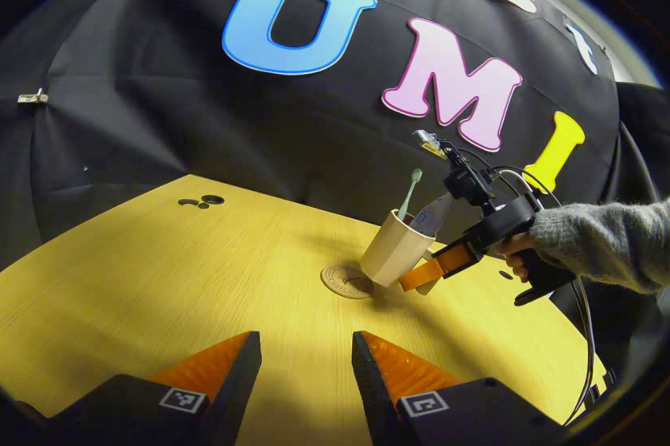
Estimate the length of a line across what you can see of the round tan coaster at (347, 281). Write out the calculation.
Actual span ≈ 9.5 cm
Opposite edges: (320, 271), (374, 291)
Span in pixels = √((374 − 320)² + (291 − 271)²) = 58 px
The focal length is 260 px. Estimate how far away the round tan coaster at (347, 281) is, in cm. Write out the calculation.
Depth = focal length × actual span / span in pixels = 260 × 9.5 / 58 = 42.6 cm
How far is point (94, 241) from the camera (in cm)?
28.1
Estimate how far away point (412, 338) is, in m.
0.30
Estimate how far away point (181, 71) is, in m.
0.45
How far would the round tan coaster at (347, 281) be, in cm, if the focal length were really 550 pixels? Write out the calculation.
Depth = focal length × actual span / span in pixels = 550 × 9.5 / 58 = 90.1 cm
